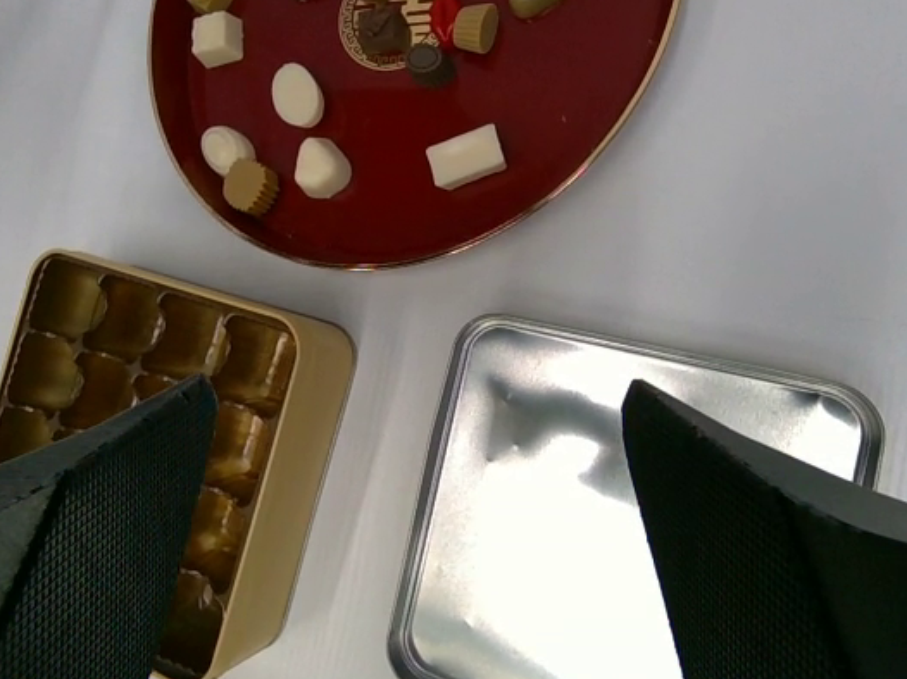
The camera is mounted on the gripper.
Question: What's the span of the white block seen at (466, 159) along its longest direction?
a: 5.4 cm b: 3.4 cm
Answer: b

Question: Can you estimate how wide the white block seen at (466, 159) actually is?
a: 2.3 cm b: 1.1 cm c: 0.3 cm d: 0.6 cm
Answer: a

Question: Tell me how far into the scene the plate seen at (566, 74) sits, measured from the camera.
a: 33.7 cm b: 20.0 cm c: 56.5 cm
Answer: a

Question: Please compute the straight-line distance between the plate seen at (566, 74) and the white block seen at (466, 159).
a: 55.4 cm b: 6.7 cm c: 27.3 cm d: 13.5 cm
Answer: b

